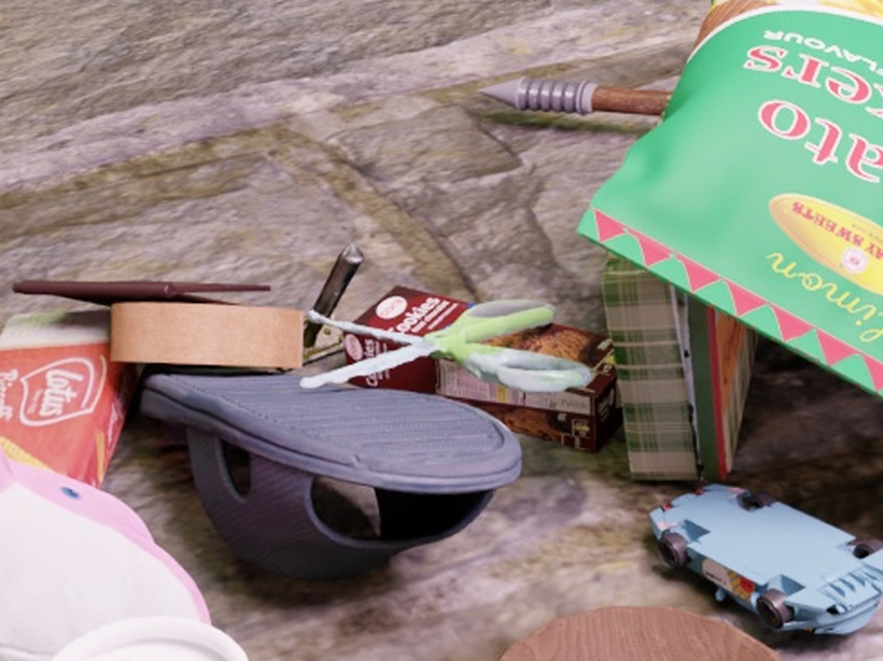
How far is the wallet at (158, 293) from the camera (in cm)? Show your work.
Opposite edges: (12, 290), (270, 290)
Physical span ≈ 13.5 cm
Apparent span = 270 - 12 = 258 px
Focal length ≈ 1660 px
Depth = focal length * physical span / apparent span = 1660 * 13.5 / 258 = 86.9 cm
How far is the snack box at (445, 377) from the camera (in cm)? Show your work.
Opposite edges: (342, 338), (620, 414)
Physical span ≈ 14.3 cm
Apparent span = sqrt((620 - 342)^2 + (414 - 338)^2) = 288 px
Depth = focal length * physical span / apparent span = 1660 * 14.3 / 288 = 82.4 cm
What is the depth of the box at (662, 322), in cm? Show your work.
Opposite edges: (643, 88), (704, 481)
Physical span ≈ 19.0 cm
Apparent span = sqrt((704 - 643)^2 + (481 - 88)^2) = 398 px
Depth = focal length * physical span / apparent span = 1660 * 19.0 / 398 = 79.2 cm
